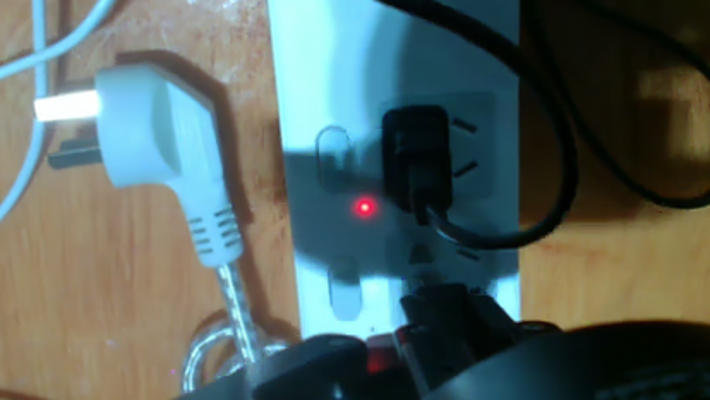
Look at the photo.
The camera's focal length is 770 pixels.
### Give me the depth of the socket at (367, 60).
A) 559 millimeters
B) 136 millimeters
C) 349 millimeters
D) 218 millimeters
D

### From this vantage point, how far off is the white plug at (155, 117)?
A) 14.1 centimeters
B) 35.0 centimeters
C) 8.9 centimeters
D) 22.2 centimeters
D

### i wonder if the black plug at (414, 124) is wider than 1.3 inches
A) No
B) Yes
A

